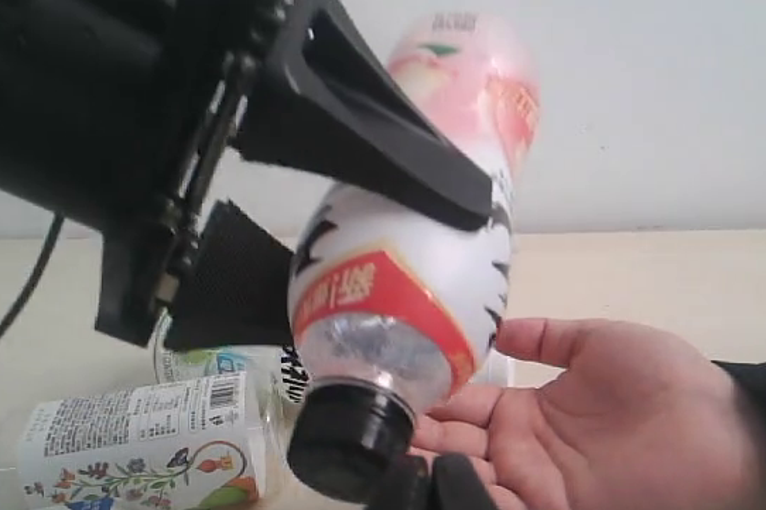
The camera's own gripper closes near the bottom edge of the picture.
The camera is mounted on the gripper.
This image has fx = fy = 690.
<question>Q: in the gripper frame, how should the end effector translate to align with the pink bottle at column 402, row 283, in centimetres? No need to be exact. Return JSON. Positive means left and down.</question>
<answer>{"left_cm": 0, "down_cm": -2}</answer>
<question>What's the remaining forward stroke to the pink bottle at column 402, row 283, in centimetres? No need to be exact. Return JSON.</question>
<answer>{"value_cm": 5}</answer>
